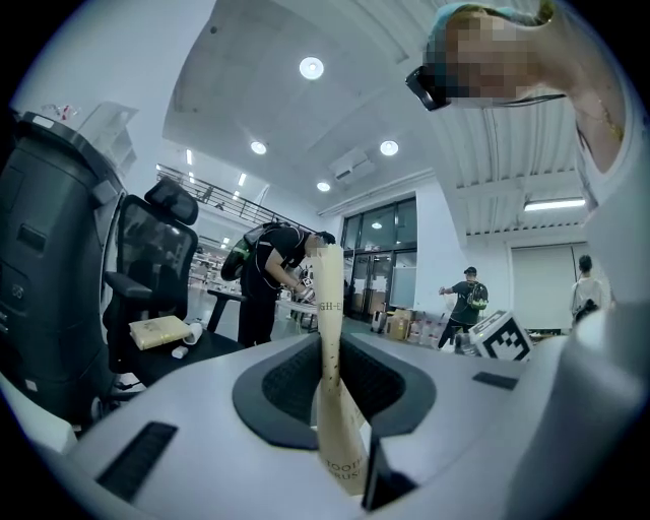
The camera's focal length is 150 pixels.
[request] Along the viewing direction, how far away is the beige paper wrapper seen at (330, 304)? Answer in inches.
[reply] About 4.0 in.
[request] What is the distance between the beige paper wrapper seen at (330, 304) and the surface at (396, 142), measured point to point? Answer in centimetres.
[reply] Just about 510.9 cm.
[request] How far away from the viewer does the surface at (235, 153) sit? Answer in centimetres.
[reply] Around 452.6 cm.
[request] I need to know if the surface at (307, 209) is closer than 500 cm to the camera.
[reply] No
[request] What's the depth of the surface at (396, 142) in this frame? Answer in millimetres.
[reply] 3465 mm or so.
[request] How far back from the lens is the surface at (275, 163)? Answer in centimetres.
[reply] Around 510.1 cm.
